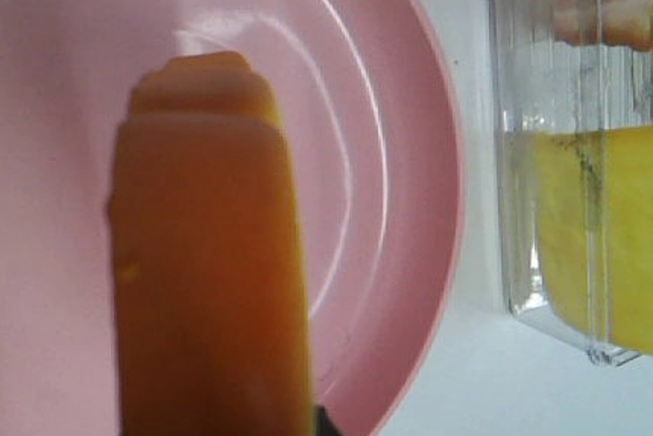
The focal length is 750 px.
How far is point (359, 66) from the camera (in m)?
0.260
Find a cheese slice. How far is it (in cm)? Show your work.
Location: (646, 274)
Endpoints: (611, 131), (622, 346)
Span in the image = sqrt((622 - 611)**2 + (346 - 131)**2) = 215 px
Physical span ~ 7.8 cm
Depth = focal length * physical span / span in the image = 750 * 7.8 / 215 = 27.2 cm
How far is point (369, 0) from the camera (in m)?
0.246
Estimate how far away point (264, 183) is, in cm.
7.3
